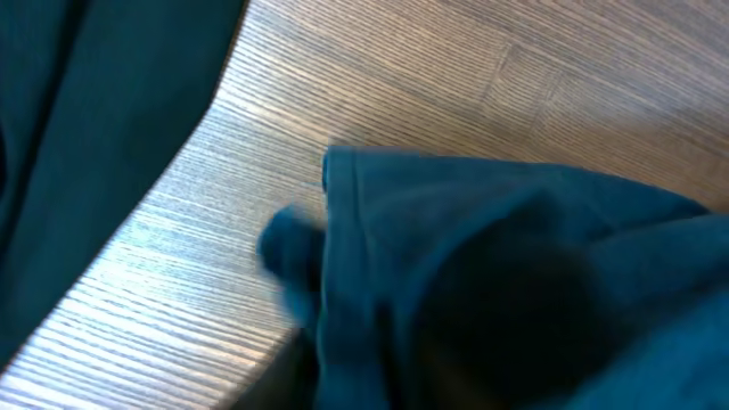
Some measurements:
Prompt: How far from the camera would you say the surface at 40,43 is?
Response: 16.1 cm.

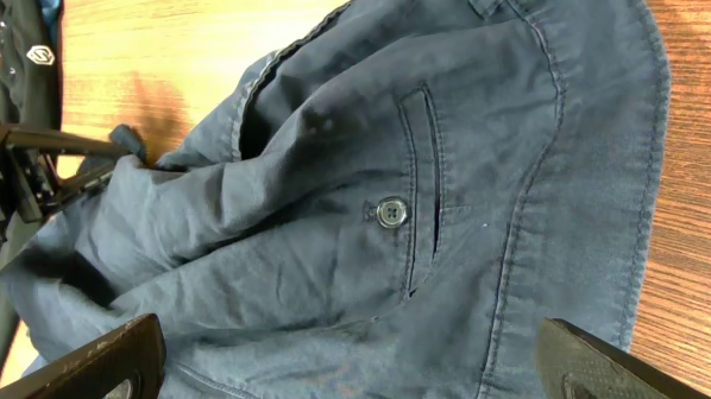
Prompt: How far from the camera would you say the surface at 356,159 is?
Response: 20.9 cm.

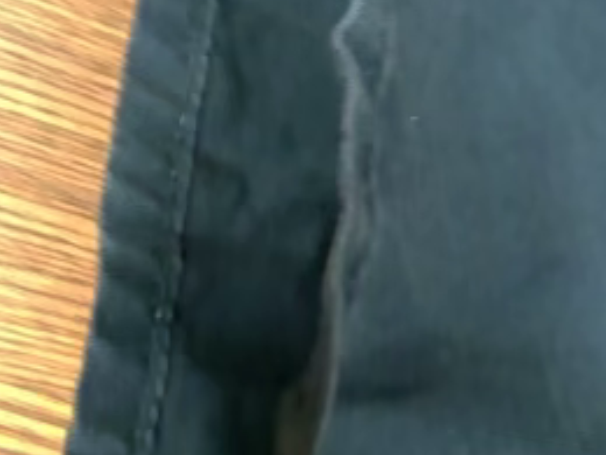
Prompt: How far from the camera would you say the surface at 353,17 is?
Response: 14.7 cm.

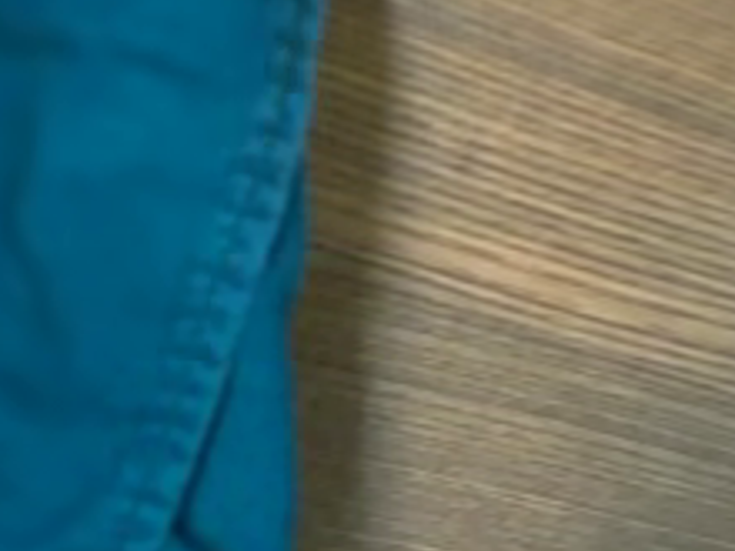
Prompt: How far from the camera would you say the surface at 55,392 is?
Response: 16.9 cm.

